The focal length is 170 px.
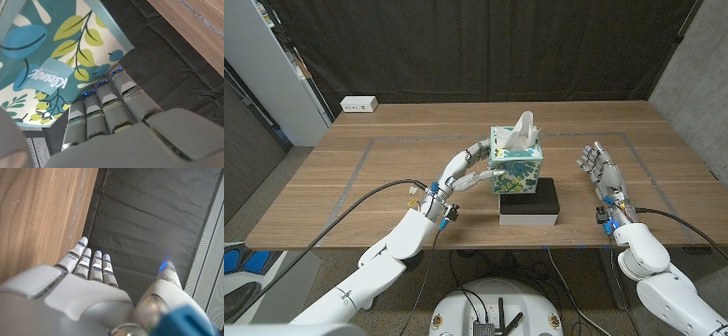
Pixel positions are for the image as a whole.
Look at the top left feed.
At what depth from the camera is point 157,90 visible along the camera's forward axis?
706 millimetres

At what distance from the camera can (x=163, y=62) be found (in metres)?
0.72

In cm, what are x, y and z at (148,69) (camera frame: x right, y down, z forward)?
(14.2, -5.1, 74.0)

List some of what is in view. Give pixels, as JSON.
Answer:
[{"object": "leaf-patterned box", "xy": [33, 40]}]

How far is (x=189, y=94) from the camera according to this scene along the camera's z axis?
2.141 ft

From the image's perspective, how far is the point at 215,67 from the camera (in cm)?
60.8

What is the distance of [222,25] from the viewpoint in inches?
14.60

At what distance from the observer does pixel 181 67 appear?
0.68 meters

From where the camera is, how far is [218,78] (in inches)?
24.58

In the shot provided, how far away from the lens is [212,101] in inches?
24.29
